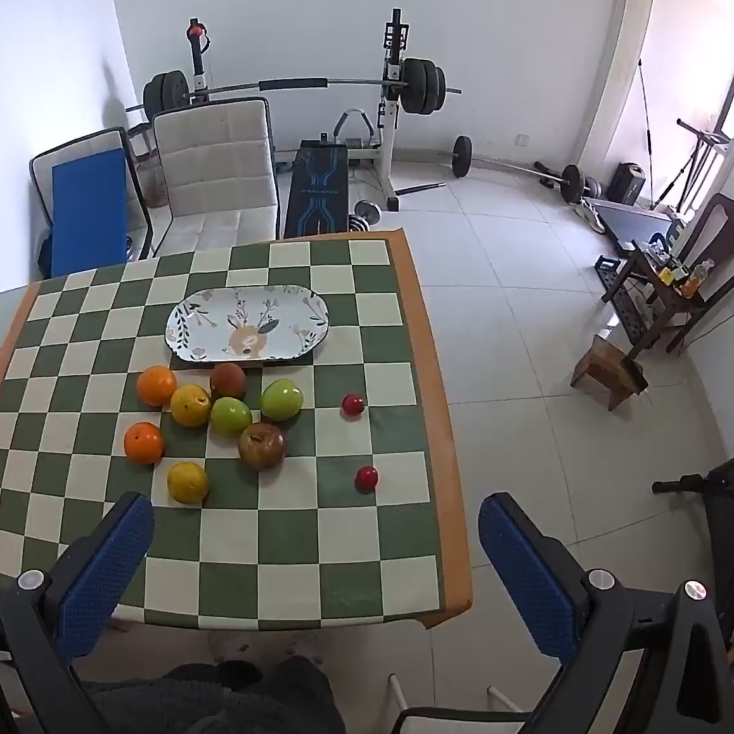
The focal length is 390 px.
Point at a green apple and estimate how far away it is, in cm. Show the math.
Position in the image: (281, 400)
Edges: (266, 416), (296, 386)
Size in the image = √((296 − 266)² + (416 − 386)²) = 42 px
Real size ≈ 5.9 cm
Depth = focal length × real size / size in the image = 390 × 5.9 / 42 = 54.8 cm
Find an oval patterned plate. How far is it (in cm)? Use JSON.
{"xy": [263, 322], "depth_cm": 64.4}
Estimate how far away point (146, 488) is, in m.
0.511
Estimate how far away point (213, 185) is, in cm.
120.9
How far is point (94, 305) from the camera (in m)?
0.691
